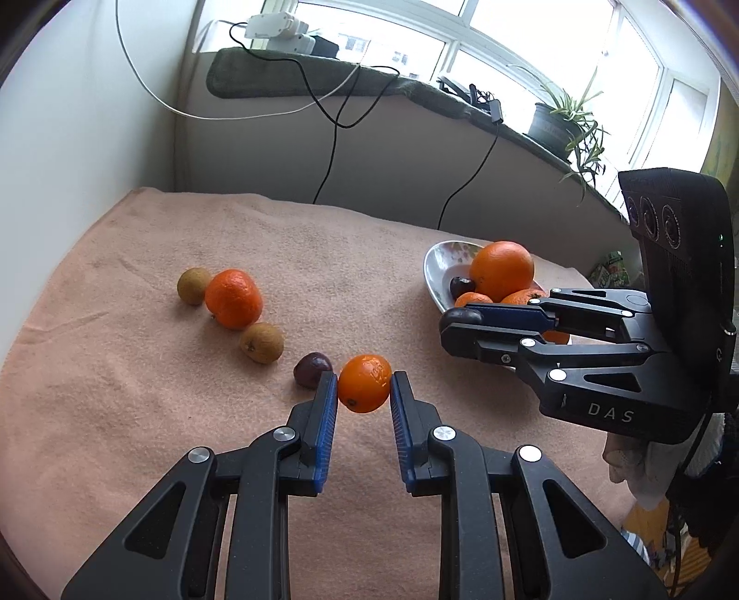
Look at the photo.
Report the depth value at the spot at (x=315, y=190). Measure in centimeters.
Estimated at 44.6 centimeters.
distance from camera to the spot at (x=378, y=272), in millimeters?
That's 272 millimeters.
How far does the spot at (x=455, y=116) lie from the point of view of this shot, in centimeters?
That's 38.3 centimeters.
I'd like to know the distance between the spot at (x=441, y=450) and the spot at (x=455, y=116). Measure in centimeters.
They're about 49.6 centimeters apart.
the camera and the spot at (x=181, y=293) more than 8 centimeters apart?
Yes.
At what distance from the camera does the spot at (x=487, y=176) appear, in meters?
The camera is 0.469 meters from the spot at (x=487, y=176).
